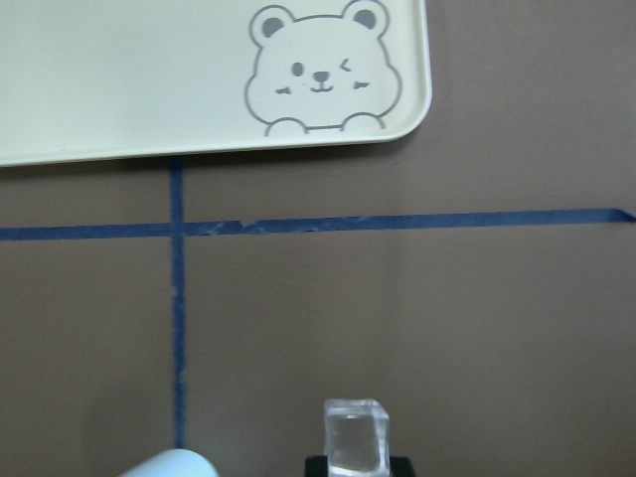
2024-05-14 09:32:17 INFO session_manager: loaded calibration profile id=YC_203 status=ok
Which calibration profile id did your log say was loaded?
The loaded calibration profile id was YC_203.

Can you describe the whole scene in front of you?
I'm looking at a brownish-grey surface with two strips of tape crossing on it. At the top is part of a pale tray-like object with a line drawing of a winking bear. At the bottom edge are a clear, blocky piece with dark parts beside it and a rounded, pale object that is only partly in view.

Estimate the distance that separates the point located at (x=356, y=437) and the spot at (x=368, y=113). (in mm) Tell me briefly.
Around 232 millimeters, point to point.

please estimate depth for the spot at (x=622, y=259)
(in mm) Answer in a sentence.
I'd say 310 millimeters.

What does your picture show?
It shows a tape-marked surface with part of a pale, bear-decorated tray-like item at the top and a couple of partly visible objects at the bottom.

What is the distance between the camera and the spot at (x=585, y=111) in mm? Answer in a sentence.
It's roughly 318 millimeters from the lens.

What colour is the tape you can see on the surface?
The tape is blue.

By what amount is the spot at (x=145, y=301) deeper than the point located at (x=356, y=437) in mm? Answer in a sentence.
My estimate is 174 millimeters.

